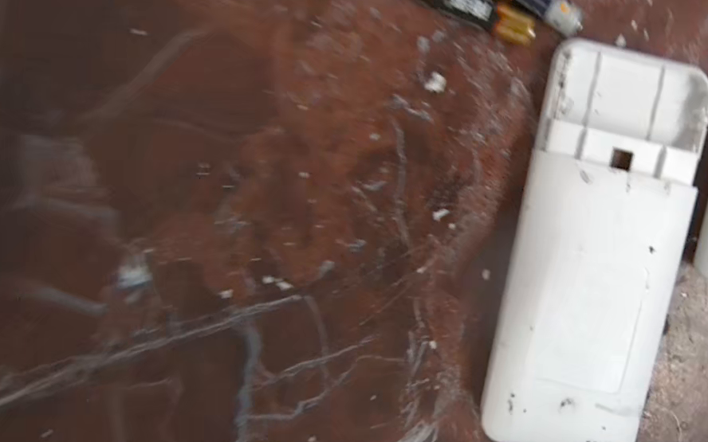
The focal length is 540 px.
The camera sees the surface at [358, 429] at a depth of 20.6 centimetres.
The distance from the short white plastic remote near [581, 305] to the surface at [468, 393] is 5.5 centimetres.
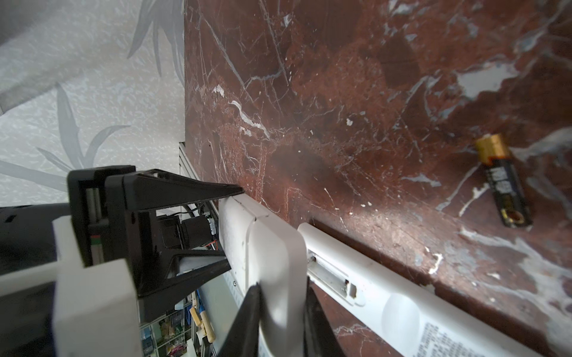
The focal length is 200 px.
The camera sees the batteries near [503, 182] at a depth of 9.7 centimetres.
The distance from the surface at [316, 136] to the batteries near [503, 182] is 12.8 centimetres.
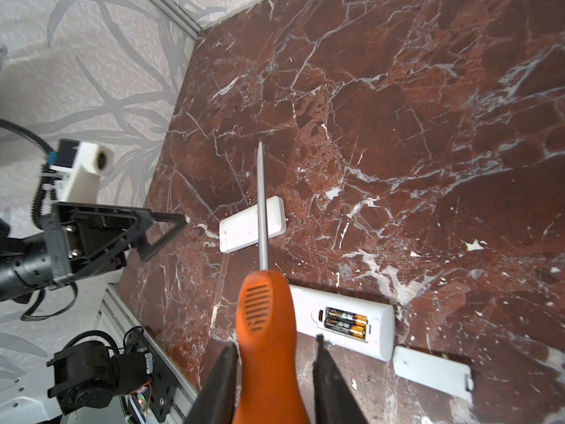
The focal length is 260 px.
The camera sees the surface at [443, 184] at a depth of 27.0 centimetres.
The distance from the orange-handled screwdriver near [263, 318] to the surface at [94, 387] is 46.1 centimetres.
